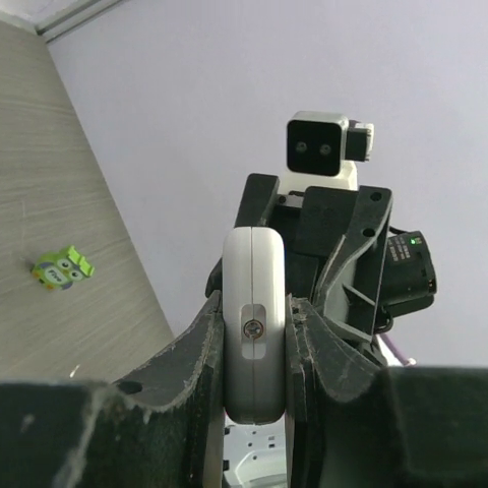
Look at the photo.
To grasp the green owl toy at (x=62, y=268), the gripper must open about 5.1 cm.
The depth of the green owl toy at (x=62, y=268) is 58.5 cm.
